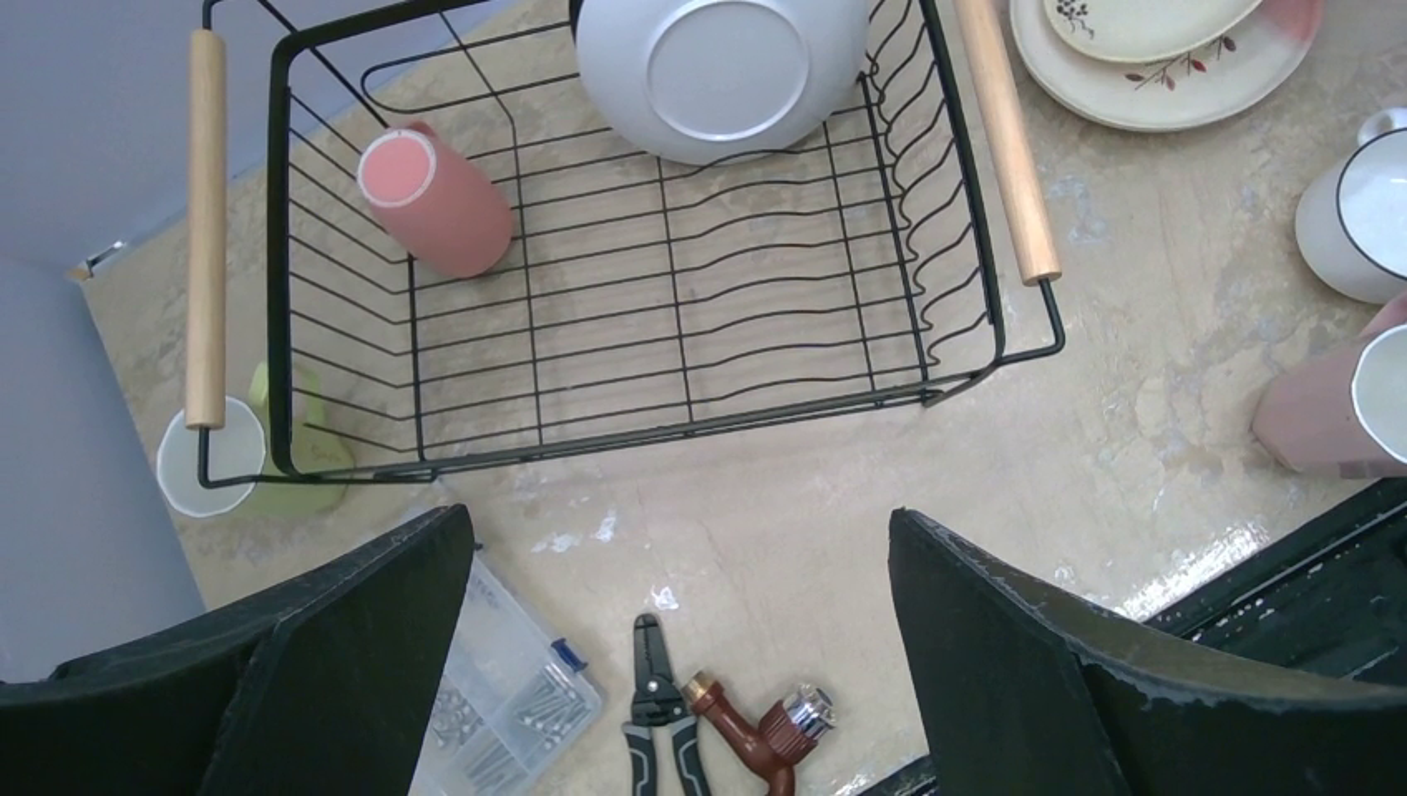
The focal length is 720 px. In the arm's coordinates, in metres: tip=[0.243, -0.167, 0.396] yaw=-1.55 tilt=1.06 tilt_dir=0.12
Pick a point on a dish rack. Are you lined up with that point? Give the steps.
Dish rack: at (735, 294)
Going straight down, the gripper lands at: (784, 549)
Offset right in the image ≈ -0.035 m
Offset up in the image ≈ 0.194 m
Image right, in the arm's axes = (cos(yaw), sin(yaw)) = (cos(-1.55), sin(-1.55)) = (0.021, -1.000)
Image up, in the arm's axes = (-sin(yaw), cos(yaw)) = (1.000, 0.021)
Move = offset right × image right + offset up × image up = -0.035 × (0.021, -1.000) + 0.194 × (1.000, 0.021) = (0.193, 0.039) m
Goal = tip + move = (0.243, -0.167) + (0.193, 0.039) = (0.436, -0.128) m
Distance to move = √(0.193² + 0.039²) = 0.197 m
Lined up (within 0.02 m)? 0.197 ≥ 0.02, so no
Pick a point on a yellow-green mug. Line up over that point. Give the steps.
Yellow-green mug: at (241, 456)
Going straight down, the gripper lands at: (784, 549)
Offset right in the image ≈ -0.344 m
Offset up in the image ≈ 0.053 m
Image right, in the arm's axes = (cos(yaw), sin(yaw)) = (cos(-1.55), sin(-1.55)) = (0.021, -1.000)
Image up, in the arm's axes = (-sin(yaw), cos(yaw)) = (1.000, 0.021)
Move = offset right × image right + offset up × image up = -0.344 × (0.021, -1.000) + 0.053 × (1.000, 0.021) = (0.046, 0.345) m
Goal = tip + move = (0.243, -0.167) + (0.046, 0.345) = (0.289, 0.178) m
Distance to move = √(0.046² + 0.345²) = 0.348 m
Already lined up (within 0.02 m)? 0.348 ≥ 0.02, so no
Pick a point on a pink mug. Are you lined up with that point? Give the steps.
Pink mug: at (442, 211)
Going straight down, the gripper lands at: (784, 549)
Offset right in the image ≈ -0.227 m
Offset up in the image ≈ 0.226 m
Image right, in the arm's axes = (cos(yaw), sin(yaw)) = (cos(-1.55), sin(-1.55)) = (0.021, -1.000)
Image up, in the arm's axes = (-sin(yaw), cos(yaw)) = (1.000, 0.021)
Move = offset right × image right + offset up × image up = -0.227 × (0.021, -1.000) + 0.226 × (1.000, 0.021) = (0.221, 0.232) m
Goal = tip + move = (0.243, -0.167) + (0.221, 0.232) = (0.464, 0.065) m
Distance to move = √(0.221² + 0.232²) = 0.320 m
Lined up (within 0.02 m)? 0.320 ≥ 0.02, so no
